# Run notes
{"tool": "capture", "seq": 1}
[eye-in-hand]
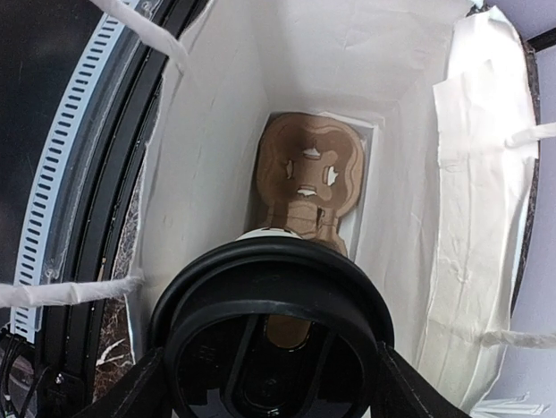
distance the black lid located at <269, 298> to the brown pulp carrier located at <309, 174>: 253 mm
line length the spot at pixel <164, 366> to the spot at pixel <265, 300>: 39 mm
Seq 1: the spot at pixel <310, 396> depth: 84 mm
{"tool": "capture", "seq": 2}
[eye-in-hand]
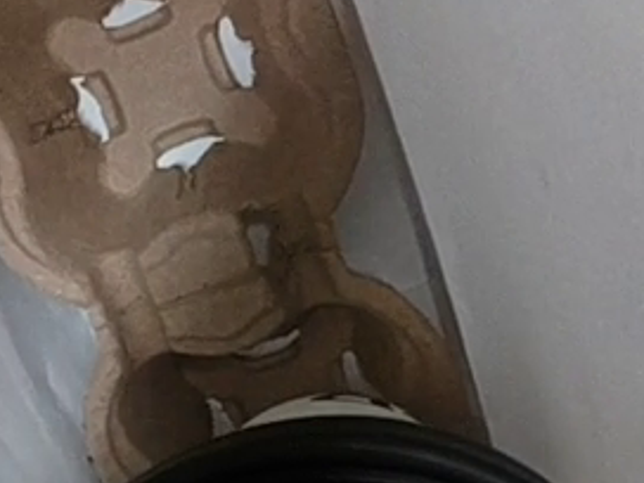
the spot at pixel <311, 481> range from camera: 91 mm
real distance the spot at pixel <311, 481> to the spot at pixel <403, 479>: 11 mm
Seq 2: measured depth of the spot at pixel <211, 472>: 91 mm
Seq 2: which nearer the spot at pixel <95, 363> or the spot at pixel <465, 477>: The spot at pixel <465, 477>
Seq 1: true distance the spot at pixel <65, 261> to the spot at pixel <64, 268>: 9 mm
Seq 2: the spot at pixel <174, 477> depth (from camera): 91 mm
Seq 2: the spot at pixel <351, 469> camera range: 91 mm
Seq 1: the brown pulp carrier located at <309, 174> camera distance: 321 mm
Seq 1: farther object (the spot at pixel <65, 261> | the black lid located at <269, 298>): The spot at pixel <65, 261>
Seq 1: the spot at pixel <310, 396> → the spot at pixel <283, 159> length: 260 mm
